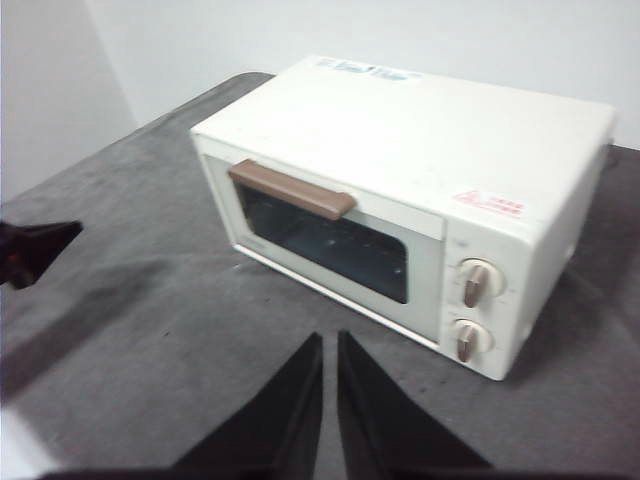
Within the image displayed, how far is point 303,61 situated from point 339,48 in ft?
1.127

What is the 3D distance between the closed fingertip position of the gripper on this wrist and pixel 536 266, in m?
0.245

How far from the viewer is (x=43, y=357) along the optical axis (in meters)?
0.535

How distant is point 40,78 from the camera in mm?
1224

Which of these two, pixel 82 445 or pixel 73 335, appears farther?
pixel 73 335

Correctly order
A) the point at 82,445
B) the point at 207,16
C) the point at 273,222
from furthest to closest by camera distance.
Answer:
1. the point at 207,16
2. the point at 273,222
3. the point at 82,445

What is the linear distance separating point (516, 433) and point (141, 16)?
1.225 meters

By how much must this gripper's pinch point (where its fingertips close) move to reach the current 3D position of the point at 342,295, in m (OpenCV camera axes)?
(0.016, 0.036, 0.391)

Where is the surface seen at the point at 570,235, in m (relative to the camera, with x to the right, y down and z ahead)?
(0.227, -0.003, 0.425)

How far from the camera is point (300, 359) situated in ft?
0.341

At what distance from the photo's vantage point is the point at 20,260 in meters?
0.460

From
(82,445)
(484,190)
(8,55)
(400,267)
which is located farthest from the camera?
(8,55)

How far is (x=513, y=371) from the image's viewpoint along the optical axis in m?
0.447

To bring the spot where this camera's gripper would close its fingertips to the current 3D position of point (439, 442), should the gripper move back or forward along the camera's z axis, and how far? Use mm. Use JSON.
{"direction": "back", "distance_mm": 52}

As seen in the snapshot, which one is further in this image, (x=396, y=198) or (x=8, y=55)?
(x=8, y=55)

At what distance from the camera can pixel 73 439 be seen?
0.453 m

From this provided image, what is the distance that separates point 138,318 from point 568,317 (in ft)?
1.633

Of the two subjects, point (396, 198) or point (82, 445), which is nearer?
point (396, 198)

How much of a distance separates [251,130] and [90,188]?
0.482 m

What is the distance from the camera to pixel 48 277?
0.638 m

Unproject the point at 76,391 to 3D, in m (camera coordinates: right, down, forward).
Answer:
(-0.274, 0.167, 0.495)

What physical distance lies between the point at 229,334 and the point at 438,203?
0.306 meters

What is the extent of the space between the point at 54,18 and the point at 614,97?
130.8 centimetres

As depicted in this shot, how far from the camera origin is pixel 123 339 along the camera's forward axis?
0.540 metres

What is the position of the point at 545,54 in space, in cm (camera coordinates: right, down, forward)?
(32.1, -27.2, 66.9)

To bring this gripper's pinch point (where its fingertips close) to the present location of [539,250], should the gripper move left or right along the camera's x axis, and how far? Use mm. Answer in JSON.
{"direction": "right", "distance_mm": 143}

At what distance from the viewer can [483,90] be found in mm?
453
